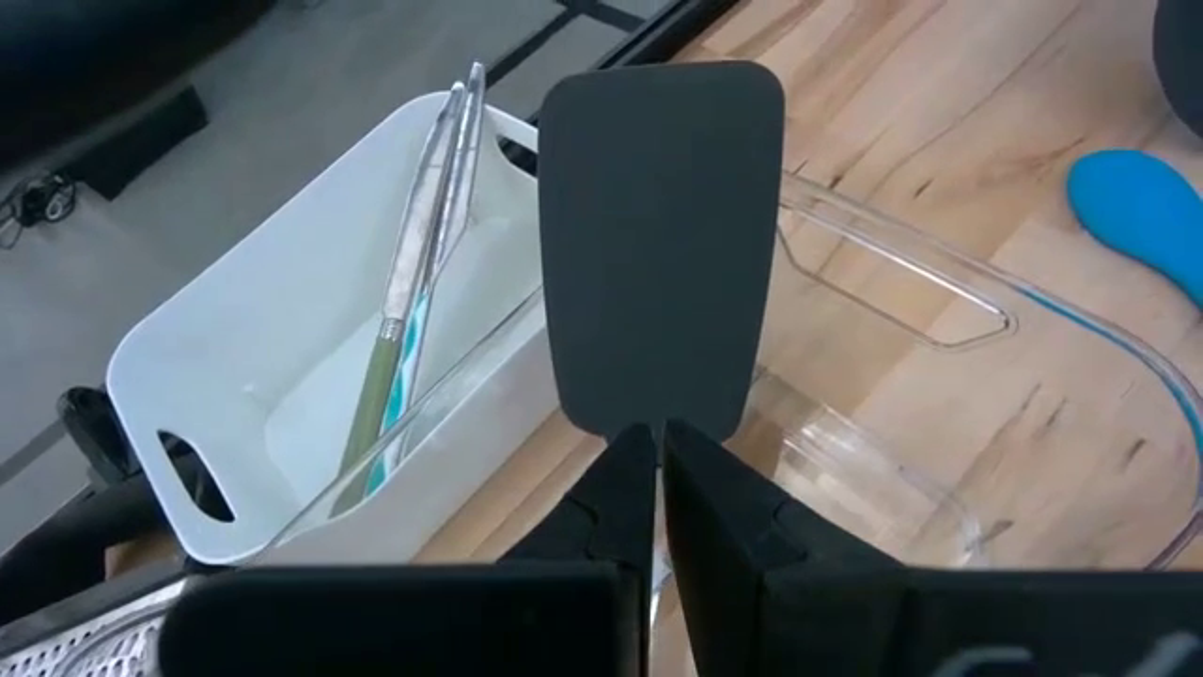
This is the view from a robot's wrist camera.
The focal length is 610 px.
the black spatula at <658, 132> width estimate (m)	0.073
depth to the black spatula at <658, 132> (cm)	18.4
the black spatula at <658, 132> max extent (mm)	108
